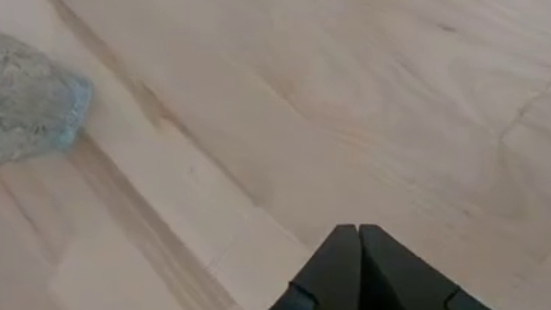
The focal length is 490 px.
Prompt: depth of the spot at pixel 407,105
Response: 21.1 cm or so.

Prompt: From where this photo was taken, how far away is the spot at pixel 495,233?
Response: Around 19.4 cm.

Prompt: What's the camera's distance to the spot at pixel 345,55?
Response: The depth is 22.5 cm.

